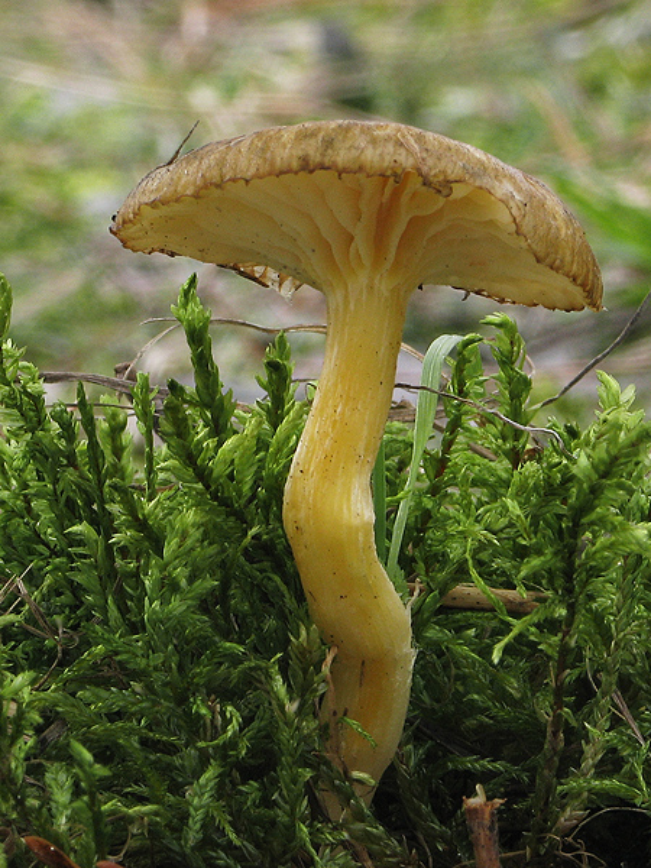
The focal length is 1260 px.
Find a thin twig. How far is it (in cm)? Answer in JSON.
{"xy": [488, 413], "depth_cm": 14.0}
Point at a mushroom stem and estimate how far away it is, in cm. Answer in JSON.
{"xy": [349, 533], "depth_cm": 12.4}
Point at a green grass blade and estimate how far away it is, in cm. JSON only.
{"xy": [421, 436], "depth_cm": 13.3}
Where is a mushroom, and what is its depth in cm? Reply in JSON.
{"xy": [366, 284], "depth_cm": 12.9}
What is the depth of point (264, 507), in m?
0.138
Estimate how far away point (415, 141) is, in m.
0.112
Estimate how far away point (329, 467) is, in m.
0.125
